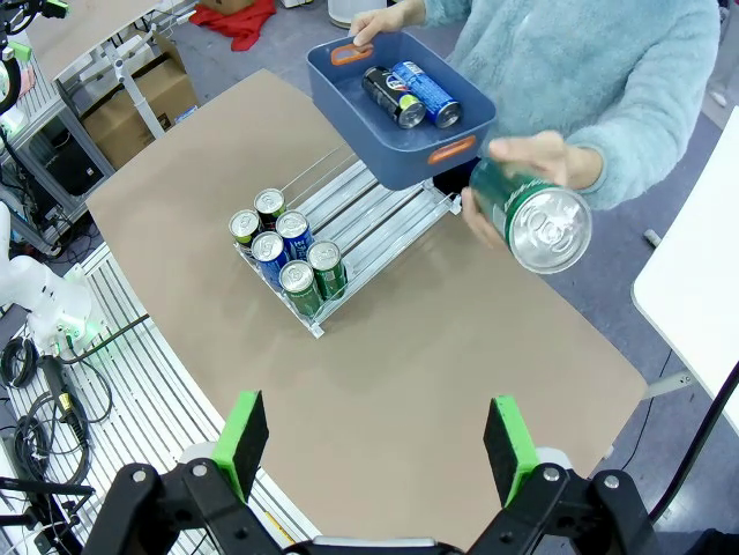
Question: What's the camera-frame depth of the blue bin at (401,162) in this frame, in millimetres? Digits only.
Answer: 528

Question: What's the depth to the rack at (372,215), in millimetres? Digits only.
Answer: 799

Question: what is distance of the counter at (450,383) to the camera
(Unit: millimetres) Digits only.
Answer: 676

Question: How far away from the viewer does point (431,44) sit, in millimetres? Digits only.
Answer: 2317

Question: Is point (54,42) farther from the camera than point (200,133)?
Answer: Yes

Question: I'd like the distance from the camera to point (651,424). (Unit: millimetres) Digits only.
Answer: 1455

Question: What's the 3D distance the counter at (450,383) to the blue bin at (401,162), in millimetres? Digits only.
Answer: 369

